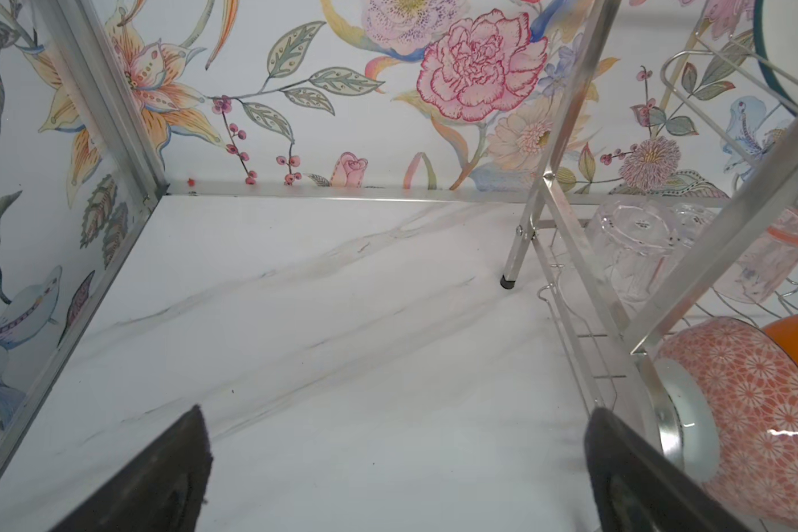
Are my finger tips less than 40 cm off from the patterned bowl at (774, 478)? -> Yes
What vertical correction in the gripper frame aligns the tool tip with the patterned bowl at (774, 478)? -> Down by 13.2 cm
